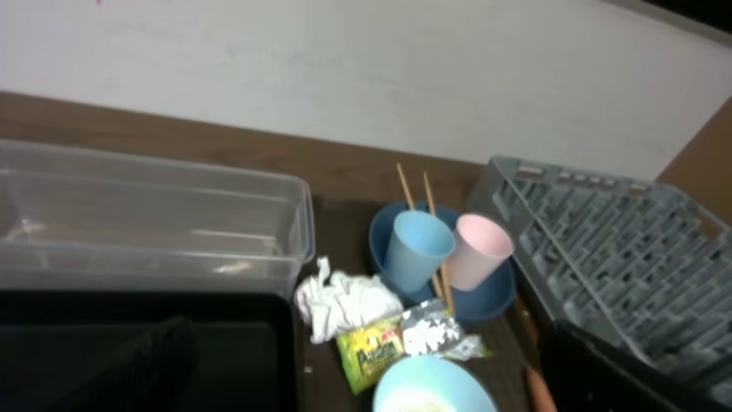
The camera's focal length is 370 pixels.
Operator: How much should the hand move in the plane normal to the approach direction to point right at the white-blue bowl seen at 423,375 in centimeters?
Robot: right by 5.5 cm, down by 24.0 cm
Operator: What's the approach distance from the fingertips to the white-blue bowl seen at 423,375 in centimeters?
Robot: around 18.5 cm
